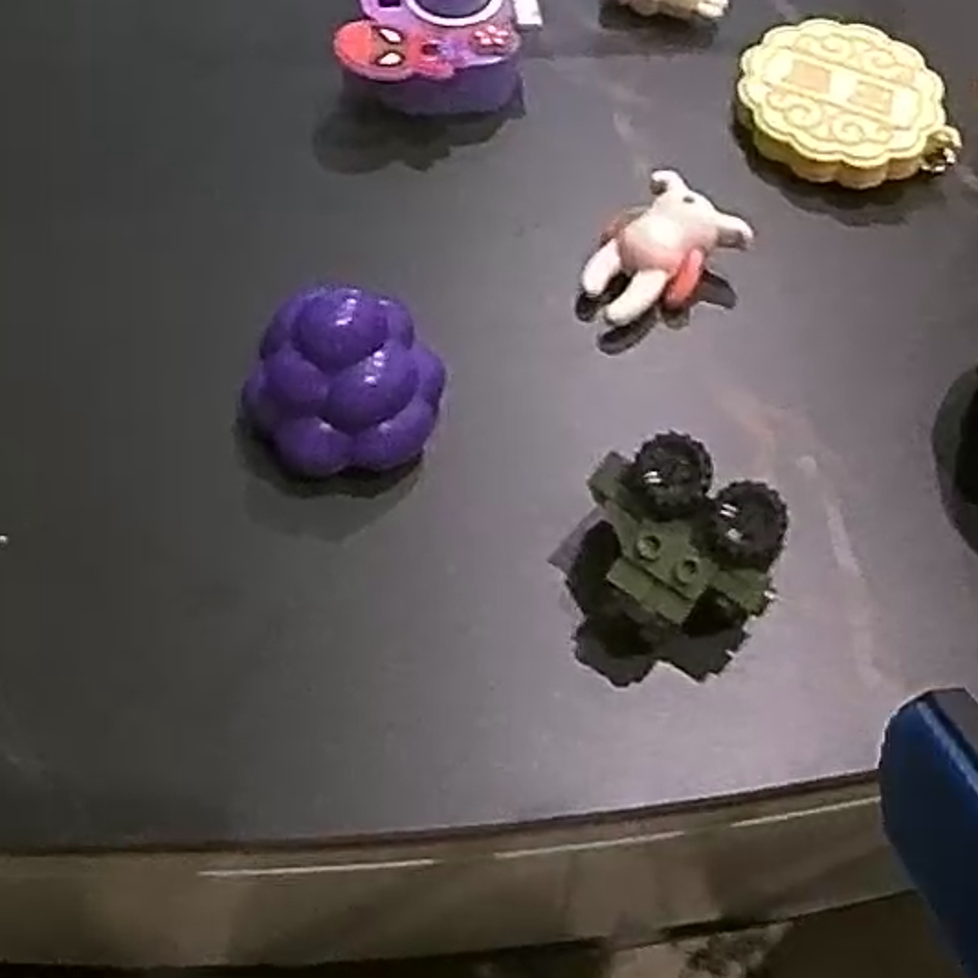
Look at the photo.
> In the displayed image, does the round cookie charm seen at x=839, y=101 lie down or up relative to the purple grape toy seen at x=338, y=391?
up
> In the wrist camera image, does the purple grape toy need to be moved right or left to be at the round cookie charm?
right
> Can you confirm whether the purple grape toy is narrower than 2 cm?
no
